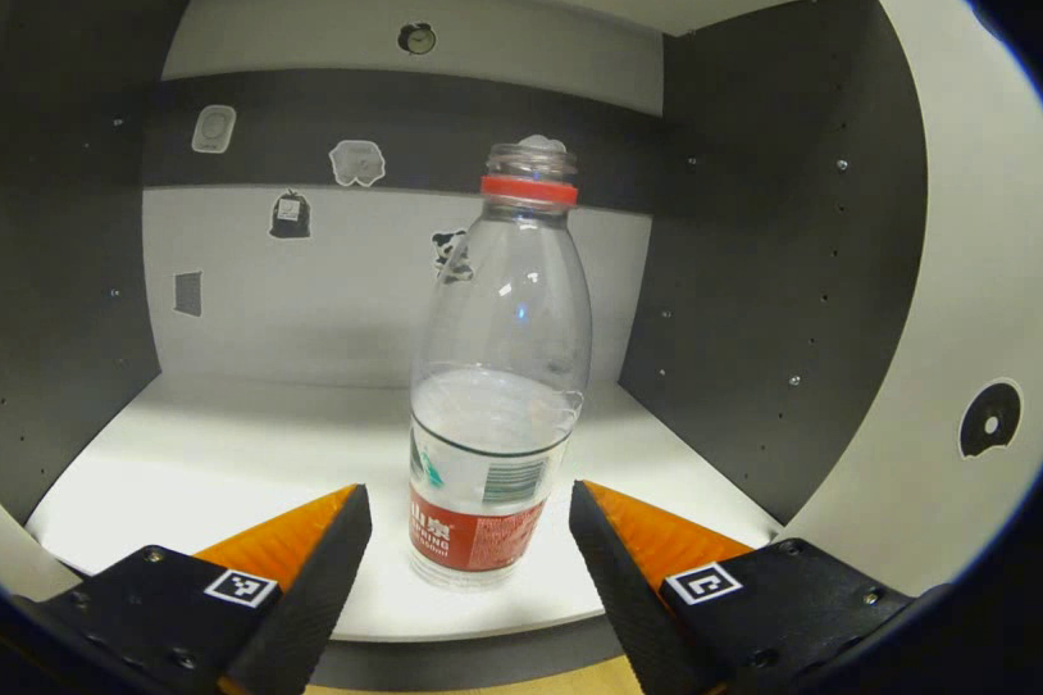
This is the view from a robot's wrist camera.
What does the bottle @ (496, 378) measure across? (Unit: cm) 5.9 cm
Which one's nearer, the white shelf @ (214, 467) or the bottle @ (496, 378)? the bottle
